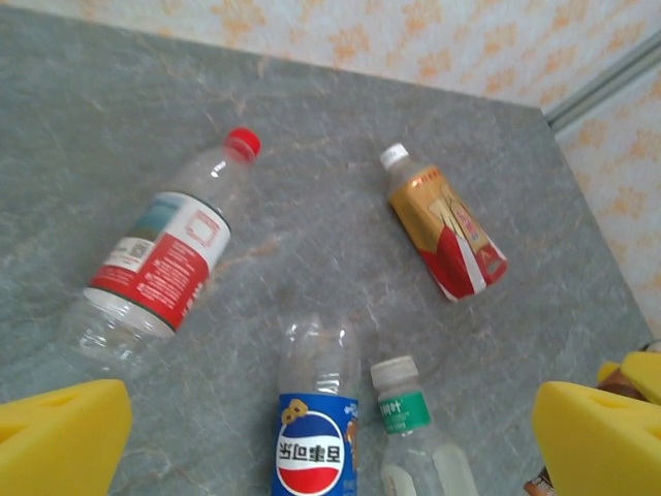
If a depth map placed the white-labelled bottle at column 131, row 307 at the distance where the white cap at column 396, row 152 really is, would the mapped distance for the white-labelled bottle at column 131, row 307 be too high or too low?
Answer:
too high
Of the statements the white-labelled bottle at column 131, row 307 is nearer or the white cap at column 396, row 152 is nearer, regarding closeness to the lens, which one holds?
Answer:
the white-labelled bottle is nearer
On a slide of this picture viewed from its reverse side, which way from the white-labelled bottle at column 131, row 307 is the white cap at column 396, row 152, left or right?
Answer:
left
Taking horizontal pixel position as a number rising toward the right, does the white-labelled bottle at column 131, row 307 score higher than the white cap at column 396, row 152?
Answer:
no
